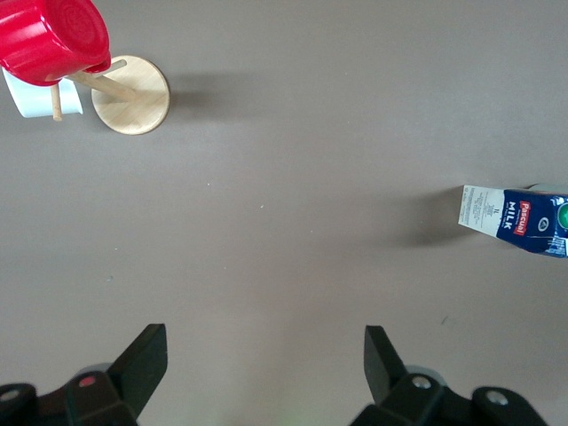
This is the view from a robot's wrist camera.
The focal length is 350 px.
Operator: How far sideways must you move the gripper to be aligned with the cup @ (32,99)?
[A] left by 0.297 metres
[B] right by 0.297 metres
Robot: [A]
Operator: Along the approach direction, how far must the gripper still advance to reach the cup @ (32,99)?
[A] 0.446 metres
[B] 0.264 metres
Robot: [B]
